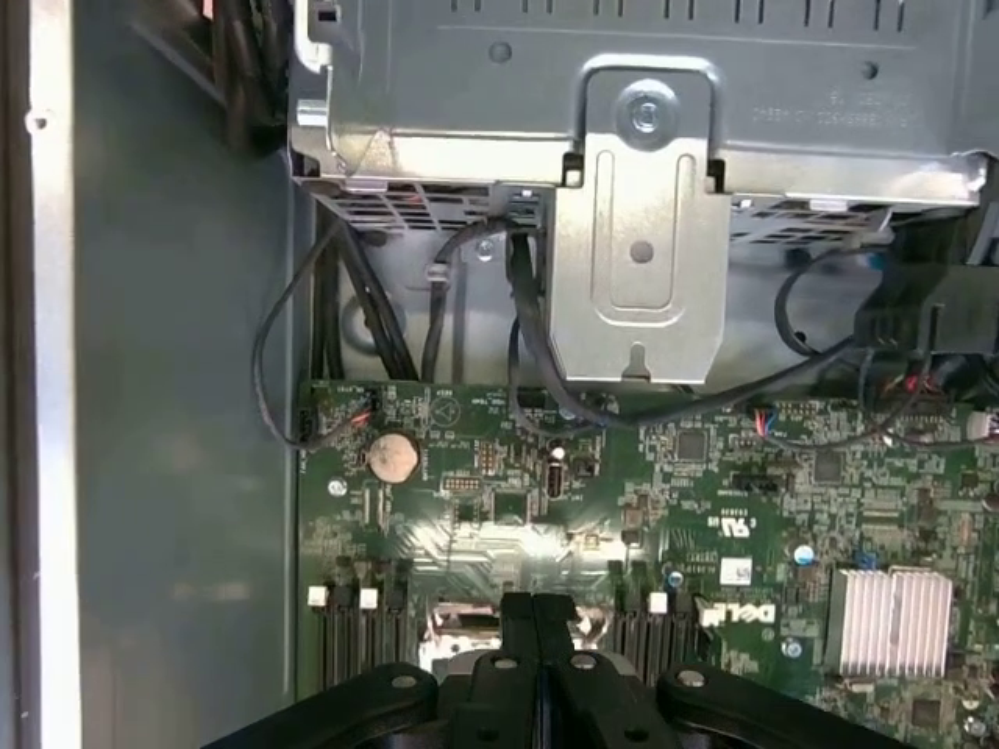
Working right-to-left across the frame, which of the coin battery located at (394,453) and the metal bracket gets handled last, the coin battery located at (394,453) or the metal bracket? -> The coin battery
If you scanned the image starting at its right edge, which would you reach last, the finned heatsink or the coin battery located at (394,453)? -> The coin battery
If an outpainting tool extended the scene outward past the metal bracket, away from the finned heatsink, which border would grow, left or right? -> Left
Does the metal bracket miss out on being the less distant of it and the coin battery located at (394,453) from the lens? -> No
